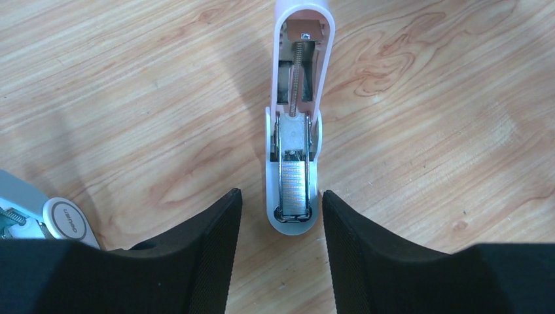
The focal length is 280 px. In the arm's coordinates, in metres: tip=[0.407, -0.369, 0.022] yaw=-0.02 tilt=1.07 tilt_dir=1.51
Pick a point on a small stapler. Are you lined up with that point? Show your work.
Small stapler: at (37, 217)
Where the gripper would land if lowered vertically: (281, 195)
Offset right in the picture: about -0.106 m
Offset up in the picture: about -0.013 m
Picture right, in the arm's axes = (cos(yaw), sin(yaw)) = (cos(-0.02), sin(-0.02)) = (1.000, -0.020)
Picture up, in the arm's axes = (-sin(yaw), cos(yaw)) = (0.020, 1.000)
Move = offset right * picture right + offset up * picture up = -0.106 * (1.000, -0.020) + (-0.013) * (0.020, 1.000) = (-0.106, -0.011) m
Target = tip + move = (0.407, -0.369) + (-0.106, -0.011) = (0.301, -0.380) m
Length of the move = sqrt((-0.106)^2 + (-0.011)^2) = 0.107 m
Lined up (within 0.02 m)? 0.107 >= 0.02, so no
